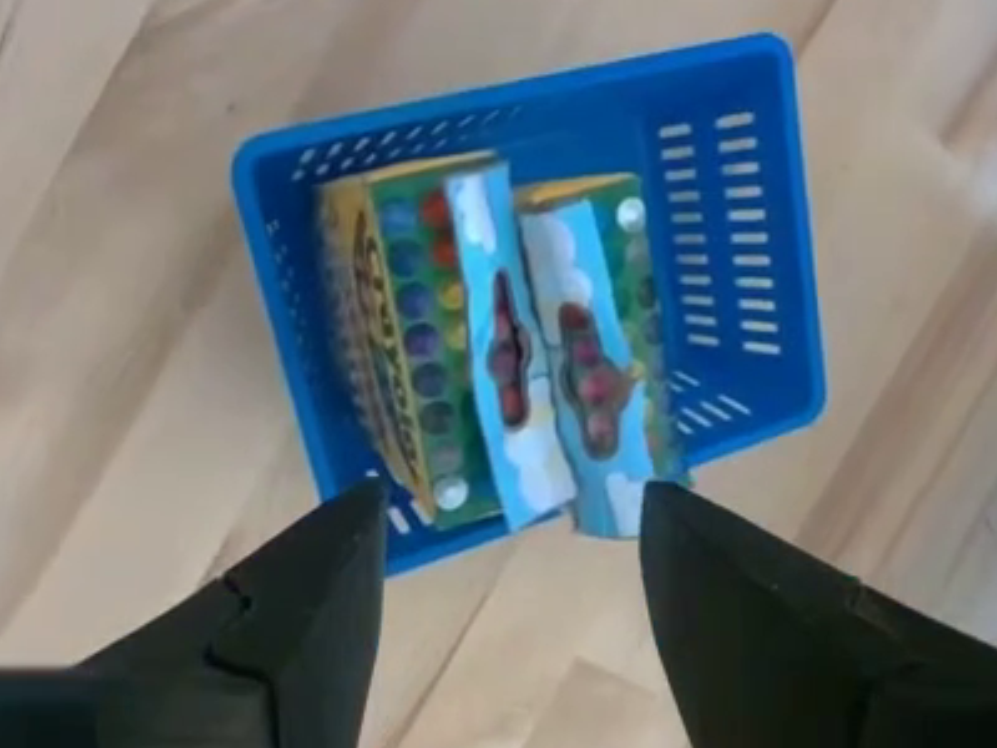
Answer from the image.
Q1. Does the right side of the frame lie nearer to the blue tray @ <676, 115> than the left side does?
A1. Yes

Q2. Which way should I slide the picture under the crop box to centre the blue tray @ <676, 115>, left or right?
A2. Left

